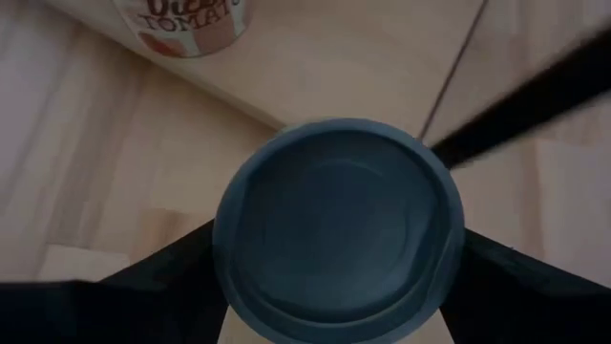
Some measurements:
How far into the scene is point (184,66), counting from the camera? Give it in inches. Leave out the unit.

6.2

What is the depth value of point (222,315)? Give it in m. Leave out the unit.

0.086

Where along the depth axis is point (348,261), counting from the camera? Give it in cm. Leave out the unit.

9.3

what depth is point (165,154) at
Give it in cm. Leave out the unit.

18.2

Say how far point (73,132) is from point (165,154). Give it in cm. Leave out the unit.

5.5

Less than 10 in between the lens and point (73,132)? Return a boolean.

true

